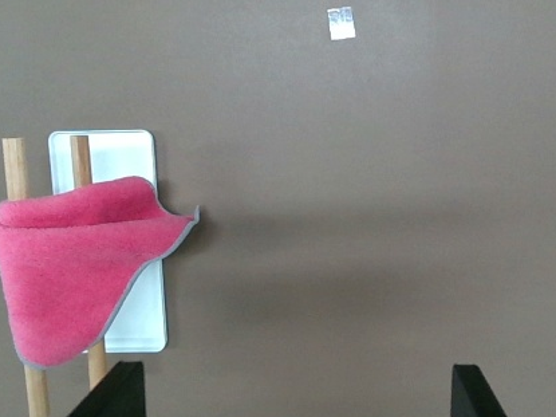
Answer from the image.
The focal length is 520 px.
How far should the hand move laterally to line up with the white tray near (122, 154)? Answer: Left: 208 mm
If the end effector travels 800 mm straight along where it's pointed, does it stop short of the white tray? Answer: No
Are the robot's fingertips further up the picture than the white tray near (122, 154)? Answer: No
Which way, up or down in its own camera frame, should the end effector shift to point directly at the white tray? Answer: Up
